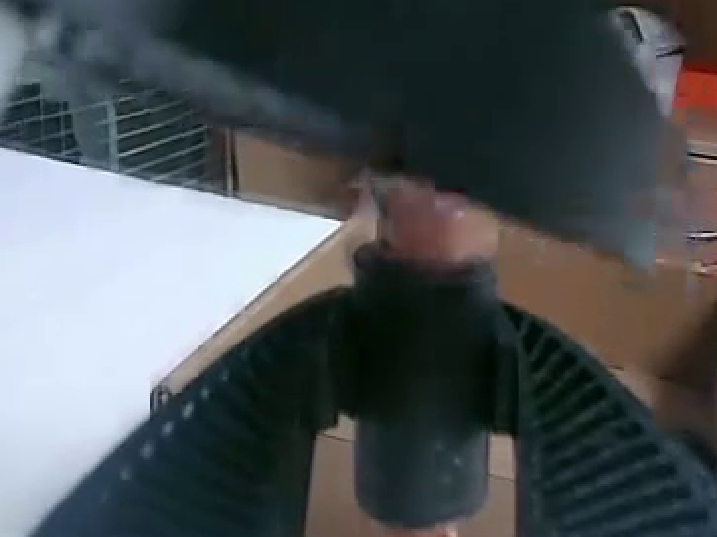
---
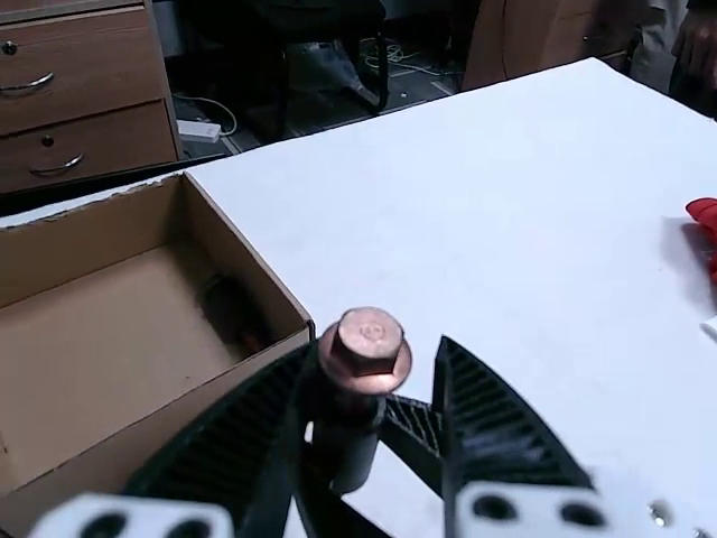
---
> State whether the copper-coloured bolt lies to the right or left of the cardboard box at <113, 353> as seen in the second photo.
Right.
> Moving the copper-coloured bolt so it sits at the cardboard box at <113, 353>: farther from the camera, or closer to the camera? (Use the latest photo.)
Farther.
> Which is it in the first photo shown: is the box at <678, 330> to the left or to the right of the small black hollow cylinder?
Right.
